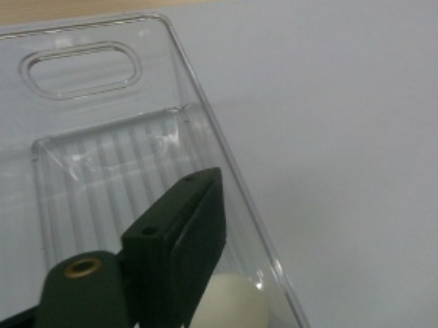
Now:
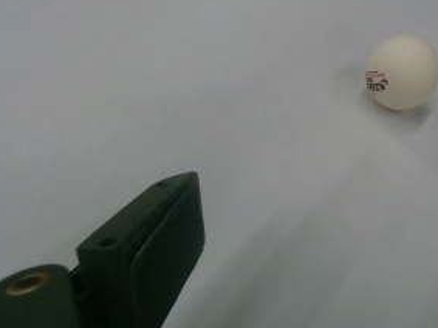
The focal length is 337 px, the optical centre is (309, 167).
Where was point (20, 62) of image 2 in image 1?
[416, 34]
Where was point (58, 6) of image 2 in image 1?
[422, 7]
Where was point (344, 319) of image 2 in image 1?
out of view
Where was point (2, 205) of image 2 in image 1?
[431, 96]
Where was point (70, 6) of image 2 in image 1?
[427, 8]
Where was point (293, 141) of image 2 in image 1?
out of view
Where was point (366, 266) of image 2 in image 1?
out of view
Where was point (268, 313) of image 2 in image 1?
out of view
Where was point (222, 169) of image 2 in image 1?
out of view
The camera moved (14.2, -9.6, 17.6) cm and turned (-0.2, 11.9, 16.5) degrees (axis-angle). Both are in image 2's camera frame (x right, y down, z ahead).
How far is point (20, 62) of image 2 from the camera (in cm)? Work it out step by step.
In image 1: (416, 34)
Lens distortion: small
With the camera's turn undone = (416, 34) rotated by (0.2, -11.9, -16.5) degrees = (303, 22)
Disparity in x = 303 - 20 = 283 px
Pixels from centre = 303 - 309 = -6 px
Depth = (focal length * move right - pixels from centre * move ahead) / disparity = (337 * 14.2 - (-6) * 17.6) / 283 = (4785.4 - (-105.6)) / 283 = 4891 / 283 = 17.3 cm
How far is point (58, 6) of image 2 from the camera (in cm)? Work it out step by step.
In image 1: (422, 7)
Lens distortion: small
With the camera's turn undone = (422, 7) rotated by (0.2, -11.9, -16.5) degrees = (301, -4)
Disparity in x = 301 - 58 = 243 px
Pixels from centre = 301 - 309 = -8 px
Depth = (focal length * move right - pixels from centre * move ahead) / disparity = (337 * 14.2 - (-8) * 17.6) / 243 = (4785.4 - (-140.8)) / 243 = 4926.2 / 243 = 20.3 cm
